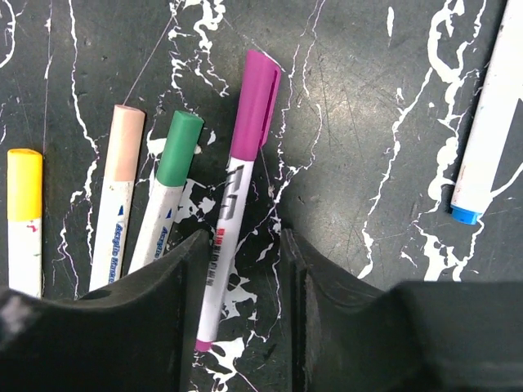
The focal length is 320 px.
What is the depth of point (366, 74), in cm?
13.1
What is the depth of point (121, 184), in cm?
13.6
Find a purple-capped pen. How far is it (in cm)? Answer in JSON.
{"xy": [262, 73], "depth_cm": 12.1}
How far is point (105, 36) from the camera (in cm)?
12.7
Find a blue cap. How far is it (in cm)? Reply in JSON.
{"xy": [467, 216], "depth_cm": 13.8}
